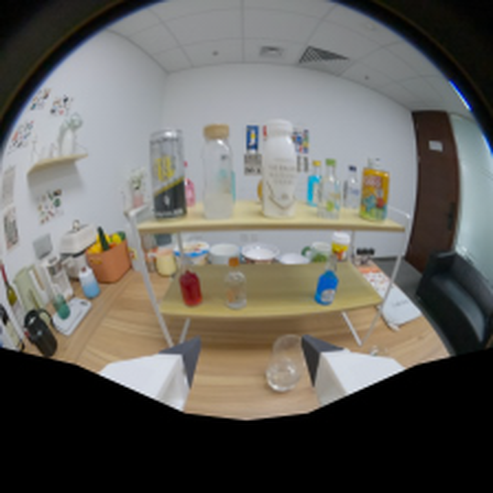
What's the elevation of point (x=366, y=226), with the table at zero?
Approx. 12.9 inches.
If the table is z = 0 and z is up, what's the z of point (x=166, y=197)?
Approx. 14.5 inches.
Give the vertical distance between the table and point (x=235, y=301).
Approx. 7.1 inches.
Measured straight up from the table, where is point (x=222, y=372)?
Approx. 0.0 inches.
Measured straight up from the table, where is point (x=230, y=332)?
Approx. 0.0 inches.
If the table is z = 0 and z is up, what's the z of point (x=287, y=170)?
Approx. 15.8 inches.
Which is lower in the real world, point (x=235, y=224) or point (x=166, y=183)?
Point (x=235, y=224).
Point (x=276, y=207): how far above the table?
Approx. 13.7 inches.
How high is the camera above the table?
Approx. 15.8 inches.
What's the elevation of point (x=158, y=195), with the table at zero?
Approx. 14.7 inches.
